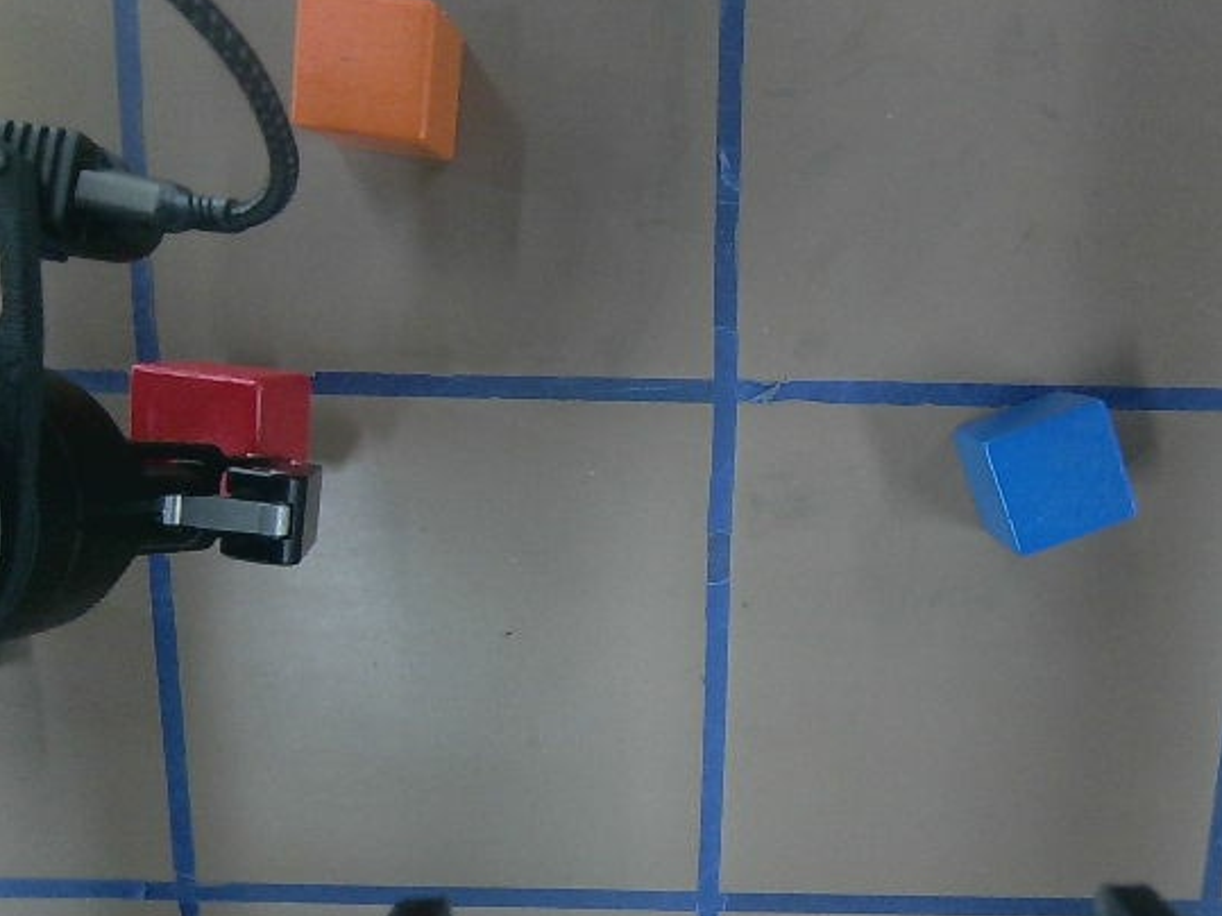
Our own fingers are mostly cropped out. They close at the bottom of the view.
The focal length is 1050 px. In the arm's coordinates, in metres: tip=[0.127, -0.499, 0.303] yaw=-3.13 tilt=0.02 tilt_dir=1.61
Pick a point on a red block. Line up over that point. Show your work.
Red block: at (248, 411)
Spot straight below the gripper: (717, 572)
Gap right in the image ≈ -0.178 m
Gap up in the image ≈ 0.077 m
Image right, in the arm's axes = (cos(yaw), sin(yaw)) = (cos(-3.13), sin(-3.13)) = (-1.000, -0.012)
Image up, in the arm's axes = (-sin(yaw), cos(yaw)) = (0.012, -1.000)
Move = gap right · image right + gap up · image up = -0.178 · (-1.000, -0.012) + 0.077 · (0.012, -1.000) = (0.179, -0.075) m
New position = tip + move = (0.127, -0.499) + (0.179, -0.075) = (0.306, -0.574) m
Distance to move = √(0.179² + (-0.075)²) = 0.194 m
Lined up before the move (within 0.02 m)? 0.194 ≥ 0.02, so no
